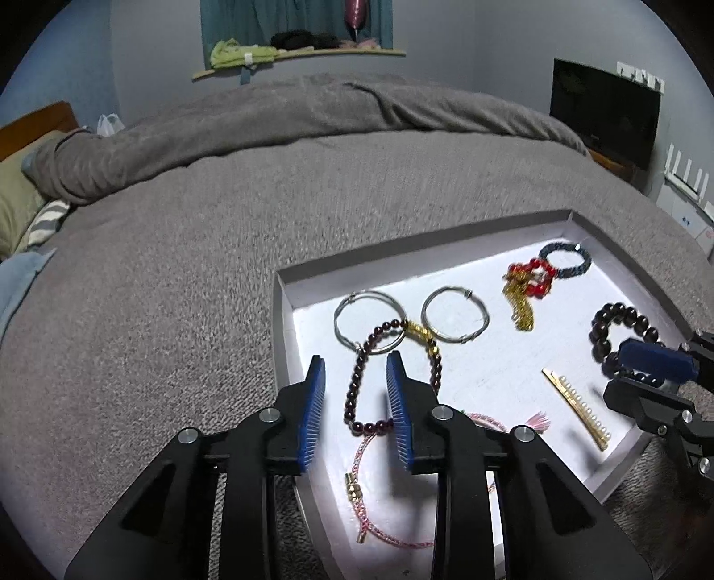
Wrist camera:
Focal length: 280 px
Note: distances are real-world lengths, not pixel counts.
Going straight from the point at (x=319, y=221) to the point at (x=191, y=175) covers 36.6 centimeters.
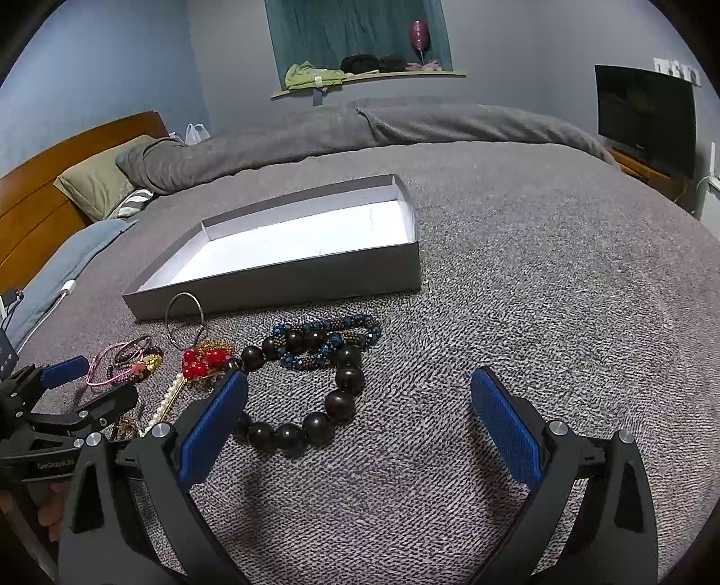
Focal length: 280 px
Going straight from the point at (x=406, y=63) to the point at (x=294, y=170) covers 236.0 centimeters.
